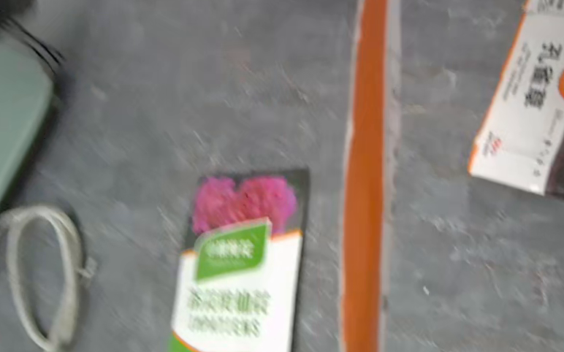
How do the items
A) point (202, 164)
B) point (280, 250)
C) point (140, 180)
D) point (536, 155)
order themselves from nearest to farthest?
point (536, 155) < point (280, 250) < point (202, 164) < point (140, 180)

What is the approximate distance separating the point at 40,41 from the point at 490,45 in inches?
21.36

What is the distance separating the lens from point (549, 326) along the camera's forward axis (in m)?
0.208

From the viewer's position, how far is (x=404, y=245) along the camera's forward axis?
26.4 cm

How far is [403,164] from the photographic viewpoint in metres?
0.277

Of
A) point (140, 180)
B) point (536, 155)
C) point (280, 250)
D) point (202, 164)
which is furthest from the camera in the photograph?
point (140, 180)

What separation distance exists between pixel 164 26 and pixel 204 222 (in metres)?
0.205

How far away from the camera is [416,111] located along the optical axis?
281 millimetres

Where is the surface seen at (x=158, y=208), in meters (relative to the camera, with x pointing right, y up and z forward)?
(-0.093, -0.024, 0.408)

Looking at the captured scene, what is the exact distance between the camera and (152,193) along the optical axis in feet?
1.372

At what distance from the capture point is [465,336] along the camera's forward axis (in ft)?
0.758

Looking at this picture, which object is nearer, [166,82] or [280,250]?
[280,250]

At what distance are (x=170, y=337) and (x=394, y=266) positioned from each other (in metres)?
0.179

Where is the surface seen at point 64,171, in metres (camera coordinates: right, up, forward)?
(-0.206, 0.004, 0.516)

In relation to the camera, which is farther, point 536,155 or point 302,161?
point 302,161

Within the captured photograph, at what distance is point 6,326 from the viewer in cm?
50.3

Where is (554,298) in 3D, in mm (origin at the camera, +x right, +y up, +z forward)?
(126, -53, 210)

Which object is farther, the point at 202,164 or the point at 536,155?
the point at 202,164

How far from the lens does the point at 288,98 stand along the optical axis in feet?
1.146

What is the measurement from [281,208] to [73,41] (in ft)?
1.246

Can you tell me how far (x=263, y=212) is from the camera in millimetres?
331

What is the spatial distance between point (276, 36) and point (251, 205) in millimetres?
123

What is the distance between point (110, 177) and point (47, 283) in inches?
4.21
